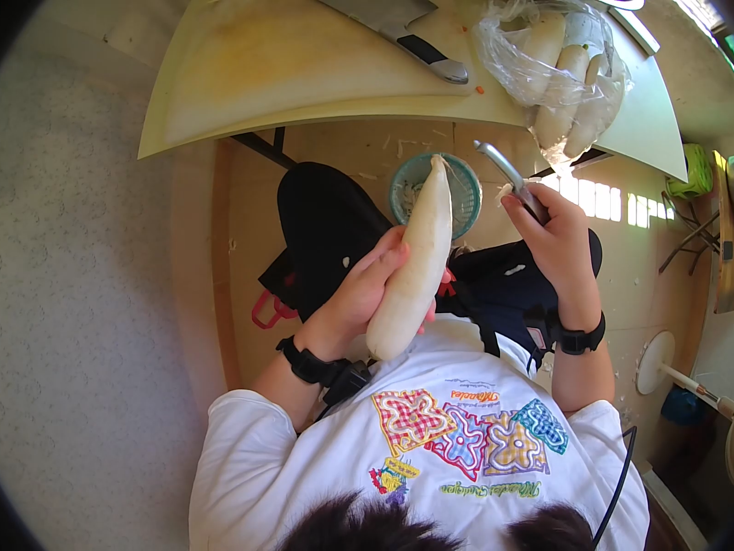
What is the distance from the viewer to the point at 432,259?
261mm

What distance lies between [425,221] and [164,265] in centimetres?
85.5

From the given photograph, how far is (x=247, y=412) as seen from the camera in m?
0.253

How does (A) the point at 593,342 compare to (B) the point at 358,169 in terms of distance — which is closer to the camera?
(A) the point at 593,342

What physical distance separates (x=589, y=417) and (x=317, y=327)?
356 millimetres

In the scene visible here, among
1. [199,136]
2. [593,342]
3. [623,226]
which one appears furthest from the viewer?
[623,226]

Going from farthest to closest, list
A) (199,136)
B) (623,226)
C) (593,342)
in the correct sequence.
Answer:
(623,226) → (199,136) → (593,342)

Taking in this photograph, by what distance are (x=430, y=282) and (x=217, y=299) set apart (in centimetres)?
101.3

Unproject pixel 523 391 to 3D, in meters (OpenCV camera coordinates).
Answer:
(0.182, 0.136, 0.272)

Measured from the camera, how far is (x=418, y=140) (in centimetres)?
96.8

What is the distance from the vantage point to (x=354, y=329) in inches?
12.17

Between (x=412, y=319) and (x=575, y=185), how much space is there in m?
1.153

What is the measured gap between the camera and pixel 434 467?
0.185 metres

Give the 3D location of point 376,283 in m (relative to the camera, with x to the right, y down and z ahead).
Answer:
(0.009, 0.007, 0.272)

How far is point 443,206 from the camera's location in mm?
267

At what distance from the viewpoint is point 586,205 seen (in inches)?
36.20

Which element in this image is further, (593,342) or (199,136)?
(199,136)

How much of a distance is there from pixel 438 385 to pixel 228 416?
0.228 meters

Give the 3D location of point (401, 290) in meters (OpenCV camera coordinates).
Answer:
(0.034, 0.015, 0.271)

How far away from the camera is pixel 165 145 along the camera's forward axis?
314 millimetres

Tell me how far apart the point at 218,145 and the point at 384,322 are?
1080 mm

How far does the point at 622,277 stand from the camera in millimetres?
960
